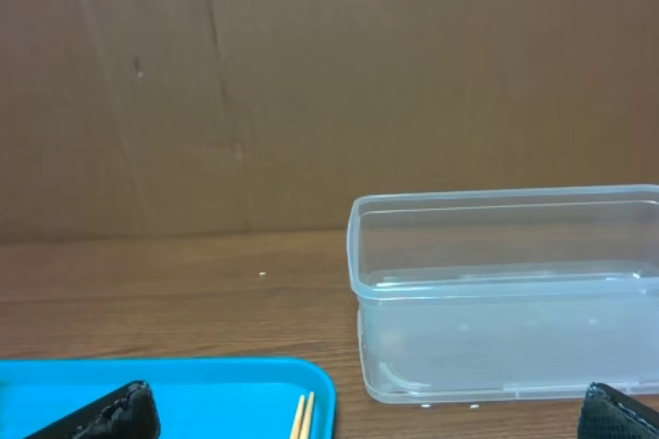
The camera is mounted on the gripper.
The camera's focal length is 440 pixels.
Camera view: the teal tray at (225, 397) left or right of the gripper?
My answer: left.
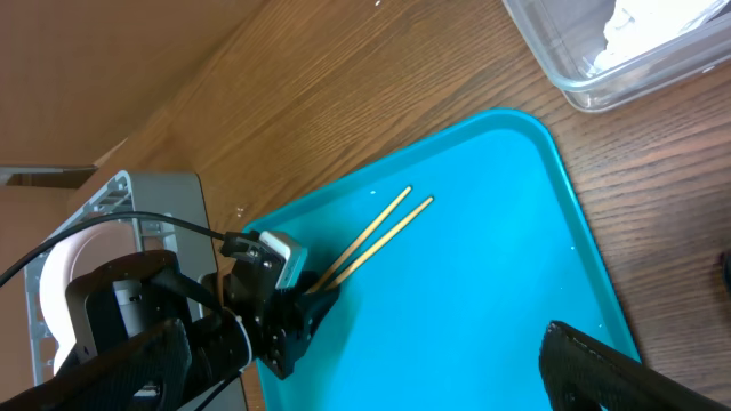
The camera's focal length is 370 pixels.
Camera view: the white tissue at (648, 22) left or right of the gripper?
My answer: right.
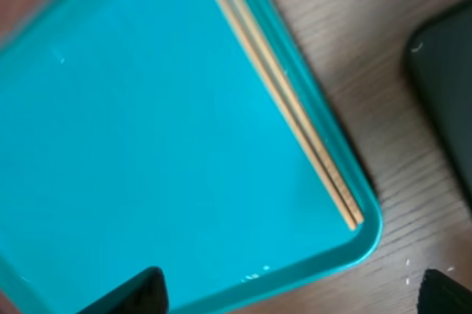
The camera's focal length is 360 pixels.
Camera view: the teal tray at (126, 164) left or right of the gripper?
My answer: left.
